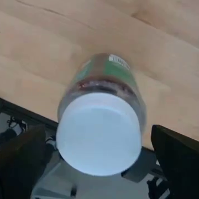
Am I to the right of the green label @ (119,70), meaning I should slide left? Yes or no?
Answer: no
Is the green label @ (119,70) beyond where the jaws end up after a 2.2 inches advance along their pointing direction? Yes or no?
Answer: no
